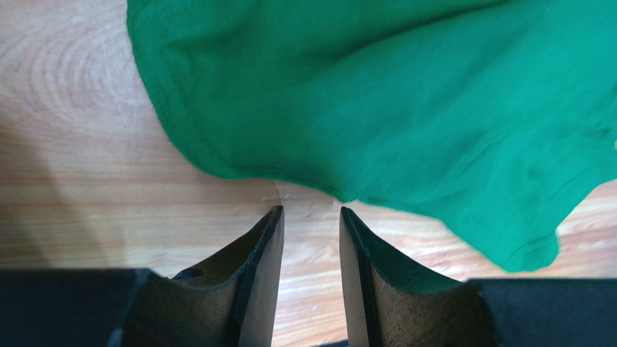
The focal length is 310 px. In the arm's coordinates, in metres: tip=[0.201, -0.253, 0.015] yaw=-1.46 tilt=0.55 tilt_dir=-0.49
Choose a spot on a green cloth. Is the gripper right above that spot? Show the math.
Green cloth: pixel (427, 107)
Going straight down, the gripper lands at: (305, 207)
Error right in the picture: about 0.061 m
Error up in the picture: about 0.047 m
Picture right, in the arm's axes = (cos(yaw), sin(yaw)) = (cos(-1.46), sin(-1.46)) = (0.111, -0.994)
Picture up, in the arm's axes = (-sin(yaw), cos(yaw)) = (0.994, 0.111)
Move = error right * picture right + error up * picture up = 0.061 * (0.111, -0.994) + 0.047 * (0.994, 0.111) = (0.053, -0.055) m
Target = tip + move = (0.201, -0.253) + (0.053, -0.055) = (0.254, -0.308) m
Length of the move = sqrt(0.053^2 + (-0.055)^2) = 0.076 m
Lined up (within 0.02 m)? 0.076 >= 0.02, so no
